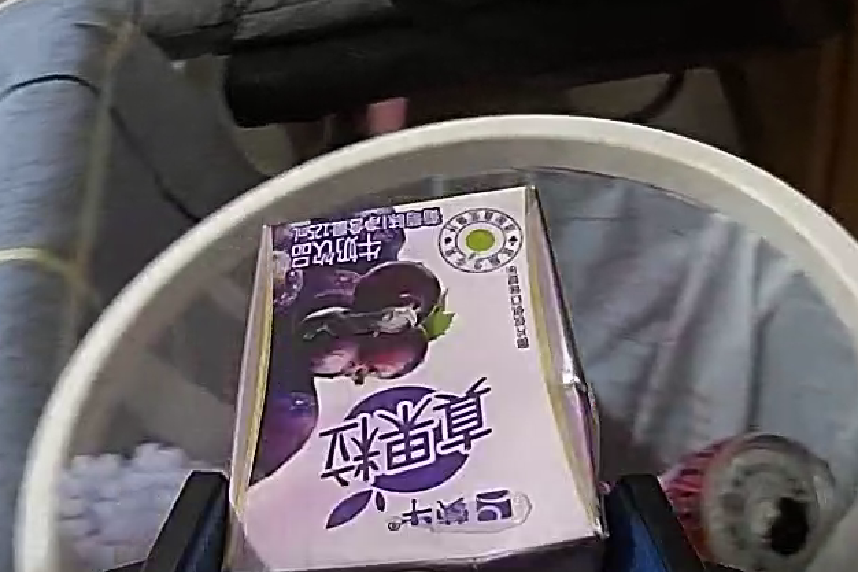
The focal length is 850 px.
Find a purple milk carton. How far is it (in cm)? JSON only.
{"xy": [417, 504], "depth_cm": 10.9}
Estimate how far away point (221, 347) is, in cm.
28.7
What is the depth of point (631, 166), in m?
0.270
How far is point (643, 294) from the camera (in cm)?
29.0
